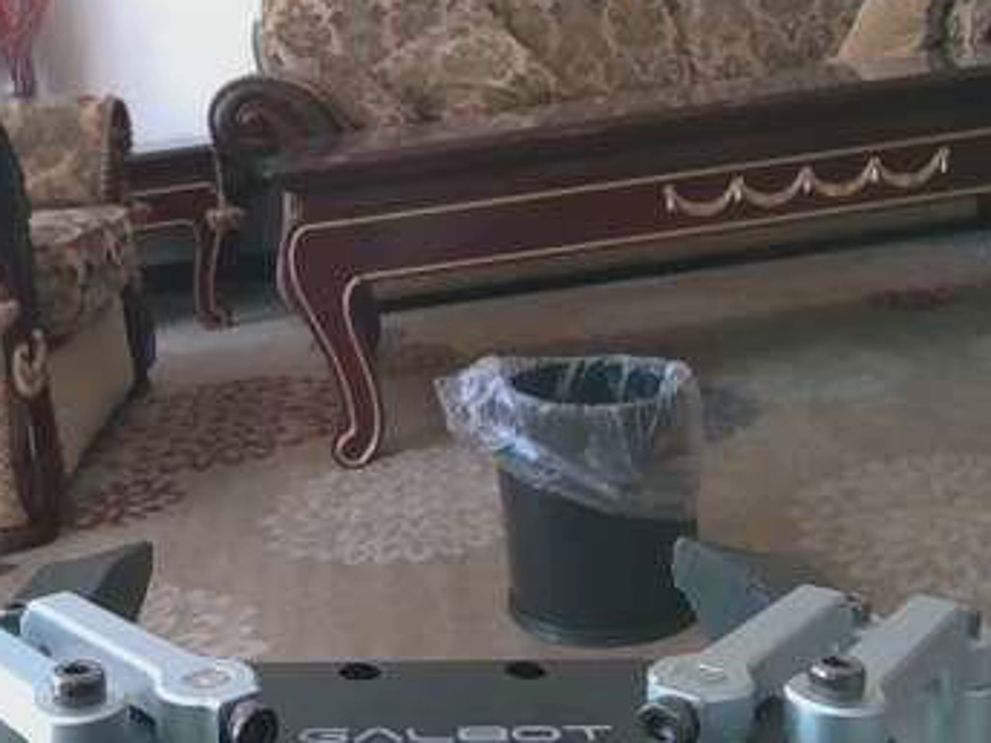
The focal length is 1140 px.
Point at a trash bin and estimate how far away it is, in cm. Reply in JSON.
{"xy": [594, 439], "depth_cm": 116.6}
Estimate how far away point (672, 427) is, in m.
1.181
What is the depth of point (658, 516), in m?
1.189
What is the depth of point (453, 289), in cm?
293.0
